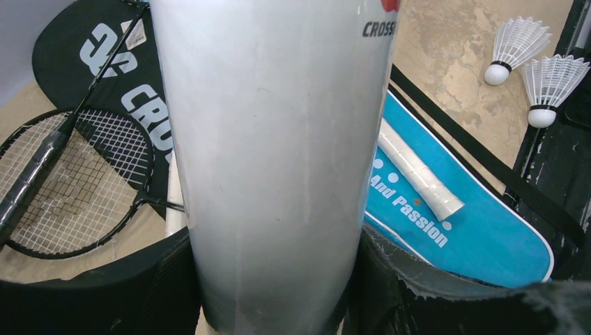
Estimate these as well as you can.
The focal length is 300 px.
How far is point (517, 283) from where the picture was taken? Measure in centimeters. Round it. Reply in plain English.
From the viewpoint of this photo, point (517, 283) is 28 cm away.
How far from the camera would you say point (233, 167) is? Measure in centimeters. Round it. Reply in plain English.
The depth of point (233, 167) is 7 cm.
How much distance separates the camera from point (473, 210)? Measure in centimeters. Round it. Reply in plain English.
Point (473, 210) lies at roughly 32 cm from the camera.
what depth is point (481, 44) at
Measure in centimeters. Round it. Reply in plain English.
Point (481, 44) sits 43 cm from the camera.
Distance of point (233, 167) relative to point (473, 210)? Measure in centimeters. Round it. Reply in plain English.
From point (473, 210) to point (233, 167) it is 33 cm.
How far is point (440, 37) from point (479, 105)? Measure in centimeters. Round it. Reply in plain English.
The estimated distance from point (479, 105) to point (440, 37) is 13 cm.
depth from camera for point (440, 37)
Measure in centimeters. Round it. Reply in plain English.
From where the picture was taken, point (440, 37) is about 44 cm away.
